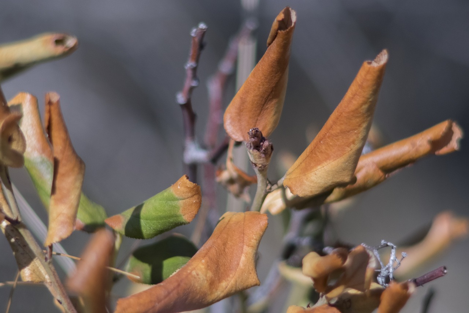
distance camera to the pale green stem at <259, 189> = 12.2 cm
the leaf curled into tube at <61, 174> measured length = 2.8 cm
